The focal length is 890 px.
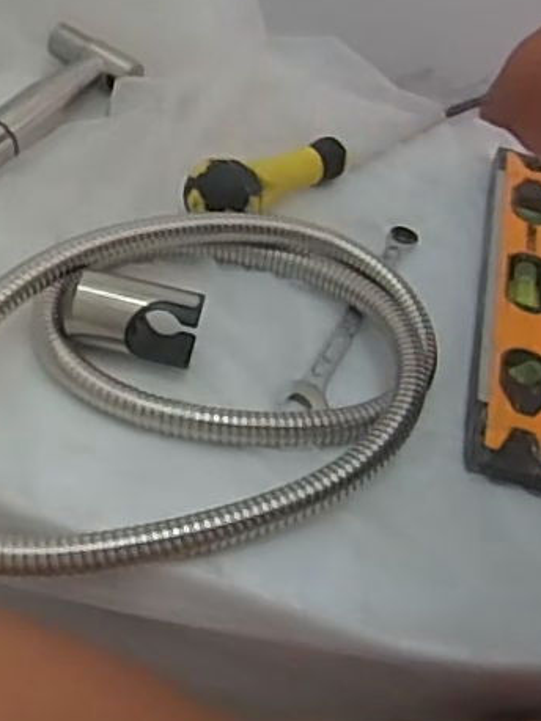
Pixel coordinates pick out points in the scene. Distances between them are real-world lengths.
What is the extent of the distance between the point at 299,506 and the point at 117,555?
2.61 inches

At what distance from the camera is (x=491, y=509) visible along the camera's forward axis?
349 mm

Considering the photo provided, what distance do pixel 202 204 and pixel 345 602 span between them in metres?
0.192

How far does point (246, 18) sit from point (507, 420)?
27.6 cm

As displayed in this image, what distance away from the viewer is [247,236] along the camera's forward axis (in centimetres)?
40.4

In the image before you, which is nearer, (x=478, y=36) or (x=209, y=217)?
(x=209, y=217)

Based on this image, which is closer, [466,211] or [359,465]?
[359,465]

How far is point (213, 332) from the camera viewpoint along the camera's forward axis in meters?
0.383

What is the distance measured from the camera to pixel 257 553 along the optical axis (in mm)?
316

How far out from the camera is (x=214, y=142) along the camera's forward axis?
0.458 meters

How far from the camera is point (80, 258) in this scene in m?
0.357

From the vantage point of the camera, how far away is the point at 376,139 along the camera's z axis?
19.76 inches

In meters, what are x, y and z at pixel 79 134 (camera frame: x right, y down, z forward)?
(-0.093, -0.111, 0.429)

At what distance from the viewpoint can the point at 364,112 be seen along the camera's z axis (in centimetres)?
51.4

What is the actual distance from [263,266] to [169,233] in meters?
0.054

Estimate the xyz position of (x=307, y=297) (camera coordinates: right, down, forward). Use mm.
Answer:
(17, -29, 413)

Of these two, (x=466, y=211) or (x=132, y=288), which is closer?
(x=132, y=288)

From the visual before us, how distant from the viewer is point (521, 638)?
314 mm

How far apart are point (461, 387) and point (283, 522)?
0.116 metres

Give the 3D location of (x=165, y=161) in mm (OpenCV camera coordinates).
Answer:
(-52, -100, 442)

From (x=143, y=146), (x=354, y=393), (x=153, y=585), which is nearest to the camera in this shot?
(x=153, y=585)

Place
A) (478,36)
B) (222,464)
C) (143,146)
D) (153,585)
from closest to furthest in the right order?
(153,585) → (222,464) → (143,146) → (478,36)

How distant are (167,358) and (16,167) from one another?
0.130 meters
